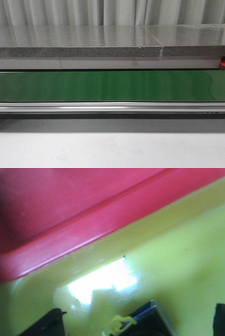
How far does the yellow tray near <219, 259> sit to either side of the jaws, in millimeters? Positive means right.
Answer:
48
Operator check: the red tray near <79, 199> left or right of TCP?
Answer:
left
If we only count the gripper's forward direction, how far is the yellow tray near <219, 259> from the fingertips, in millimeters?
Answer:
41
How far do you have to raise or lower the gripper, in its own frame, to point straight at the yellow tray near <219, 259>, in millimeters? Use signs: + is down.
Answer:
-18
